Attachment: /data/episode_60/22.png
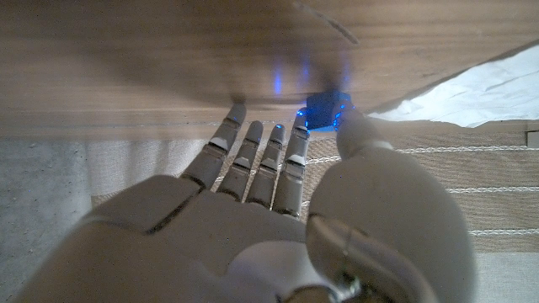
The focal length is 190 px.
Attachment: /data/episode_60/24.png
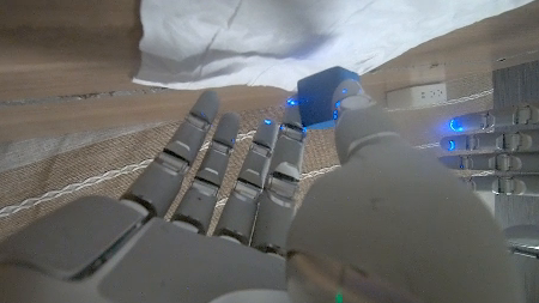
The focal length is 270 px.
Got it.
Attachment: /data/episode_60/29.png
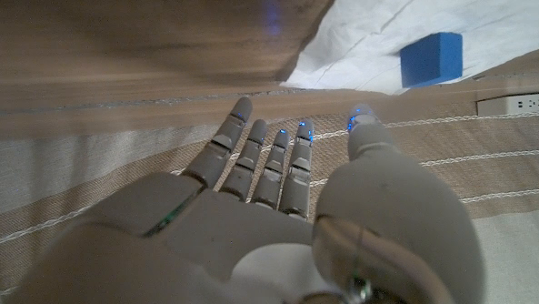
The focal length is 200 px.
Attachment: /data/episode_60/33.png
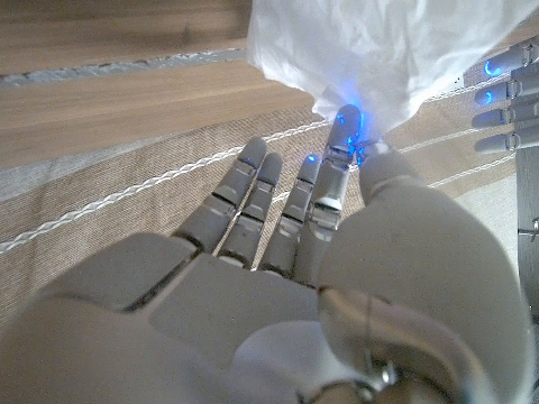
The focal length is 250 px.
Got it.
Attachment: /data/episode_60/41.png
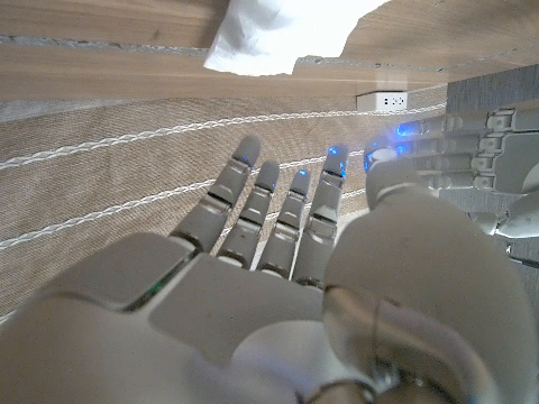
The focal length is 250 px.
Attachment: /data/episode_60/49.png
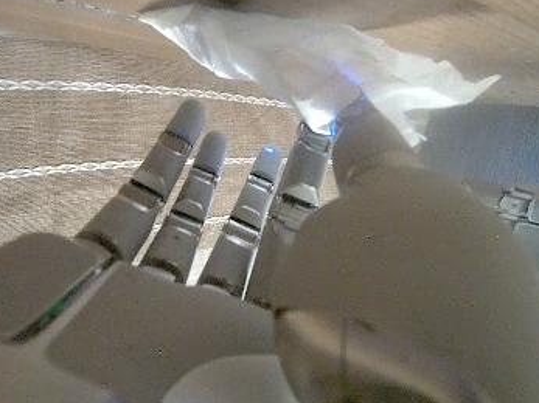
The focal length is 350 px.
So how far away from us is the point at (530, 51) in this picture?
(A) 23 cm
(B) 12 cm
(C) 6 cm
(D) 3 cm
A
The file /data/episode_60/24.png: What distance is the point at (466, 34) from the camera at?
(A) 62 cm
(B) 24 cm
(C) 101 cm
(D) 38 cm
B
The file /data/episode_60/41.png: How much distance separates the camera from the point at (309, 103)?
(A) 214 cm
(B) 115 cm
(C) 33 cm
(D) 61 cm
D
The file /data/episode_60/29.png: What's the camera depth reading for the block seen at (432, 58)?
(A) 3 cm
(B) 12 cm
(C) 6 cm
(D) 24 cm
B
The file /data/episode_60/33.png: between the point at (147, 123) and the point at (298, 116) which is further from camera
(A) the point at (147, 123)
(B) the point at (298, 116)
B
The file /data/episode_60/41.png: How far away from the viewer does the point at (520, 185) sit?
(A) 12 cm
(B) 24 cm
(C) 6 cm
B
